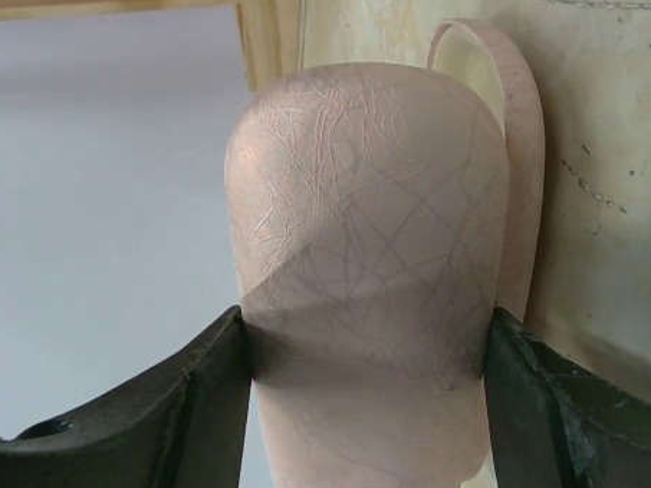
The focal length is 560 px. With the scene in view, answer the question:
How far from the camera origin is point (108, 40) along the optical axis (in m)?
0.709

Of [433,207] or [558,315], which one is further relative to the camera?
[558,315]

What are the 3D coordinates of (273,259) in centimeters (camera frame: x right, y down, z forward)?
(-1.1, 0.3, 12.4)

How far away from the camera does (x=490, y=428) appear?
0.140m

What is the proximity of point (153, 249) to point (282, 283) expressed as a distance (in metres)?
0.620

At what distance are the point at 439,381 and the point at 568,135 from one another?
6.6cm

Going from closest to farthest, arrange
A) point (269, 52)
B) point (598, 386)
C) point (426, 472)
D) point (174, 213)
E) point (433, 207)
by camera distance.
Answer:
point (598, 386) → point (433, 207) → point (426, 472) → point (269, 52) → point (174, 213)

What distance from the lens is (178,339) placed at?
0.713 meters

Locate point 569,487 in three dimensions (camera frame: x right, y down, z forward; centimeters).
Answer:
(3.7, 3.7, 8.2)

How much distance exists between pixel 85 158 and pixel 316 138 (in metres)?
0.660

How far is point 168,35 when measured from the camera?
717 mm

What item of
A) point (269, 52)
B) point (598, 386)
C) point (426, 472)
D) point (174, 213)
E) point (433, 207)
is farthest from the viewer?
point (174, 213)

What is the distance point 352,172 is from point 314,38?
383 mm

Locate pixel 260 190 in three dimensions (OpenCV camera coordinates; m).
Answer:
(-0.014, -0.011, 0.122)

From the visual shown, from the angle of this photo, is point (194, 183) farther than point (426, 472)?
Yes

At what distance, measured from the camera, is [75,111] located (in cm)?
70.4

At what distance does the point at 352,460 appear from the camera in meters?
0.138

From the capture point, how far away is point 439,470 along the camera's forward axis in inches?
5.57

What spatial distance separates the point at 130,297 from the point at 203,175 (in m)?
0.175

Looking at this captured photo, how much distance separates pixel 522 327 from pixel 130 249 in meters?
0.650

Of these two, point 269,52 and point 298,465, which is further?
point 269,52

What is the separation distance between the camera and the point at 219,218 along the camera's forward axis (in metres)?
0.719

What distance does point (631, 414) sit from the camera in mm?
77
